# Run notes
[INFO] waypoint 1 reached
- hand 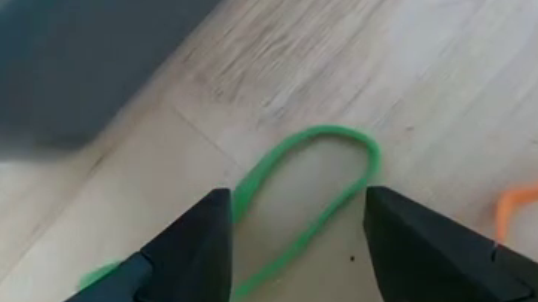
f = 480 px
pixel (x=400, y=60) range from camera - 0.118 m
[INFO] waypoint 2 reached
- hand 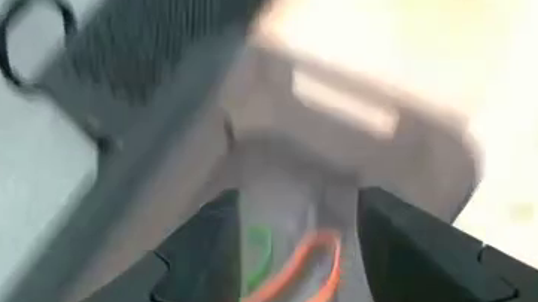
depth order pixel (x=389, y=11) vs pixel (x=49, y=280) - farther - pixel (x=389, y=11)
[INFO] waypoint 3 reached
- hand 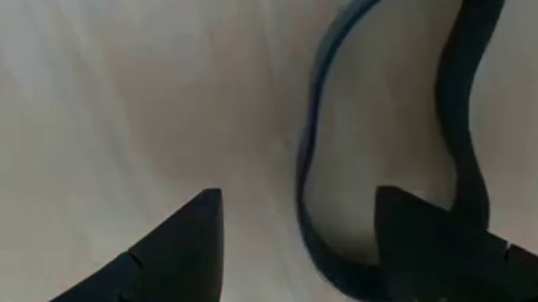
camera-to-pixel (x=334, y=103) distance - 0.113 m
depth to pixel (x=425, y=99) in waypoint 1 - 0.116 m
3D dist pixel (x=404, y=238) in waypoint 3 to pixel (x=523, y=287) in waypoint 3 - 0.028 m
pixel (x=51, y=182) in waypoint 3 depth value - 0.120 m
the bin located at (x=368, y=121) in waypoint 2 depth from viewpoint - 0.241 m
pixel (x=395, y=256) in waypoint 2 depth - 0.085 m
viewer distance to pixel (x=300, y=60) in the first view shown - 0.120 m
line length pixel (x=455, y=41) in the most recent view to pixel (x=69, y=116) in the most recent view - 0.091 m
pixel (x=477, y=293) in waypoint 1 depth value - 0.065 m
